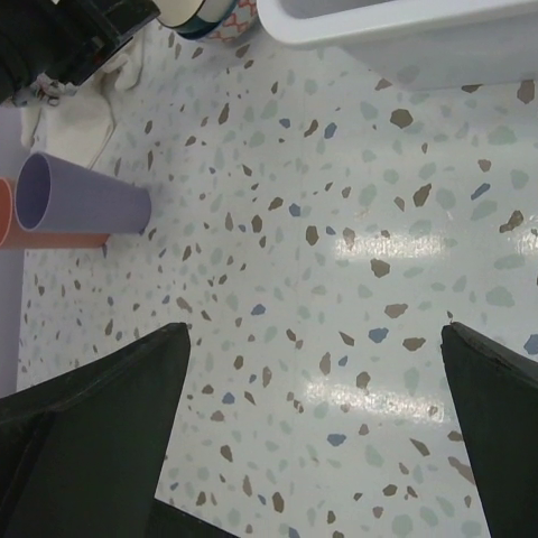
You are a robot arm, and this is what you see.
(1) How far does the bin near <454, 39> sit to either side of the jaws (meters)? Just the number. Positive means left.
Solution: -0.078
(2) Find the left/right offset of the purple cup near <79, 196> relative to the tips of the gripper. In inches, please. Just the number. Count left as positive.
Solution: +10.0
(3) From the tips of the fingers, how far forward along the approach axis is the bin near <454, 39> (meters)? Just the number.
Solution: 0.177
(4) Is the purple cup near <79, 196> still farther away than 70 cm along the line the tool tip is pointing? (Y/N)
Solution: N
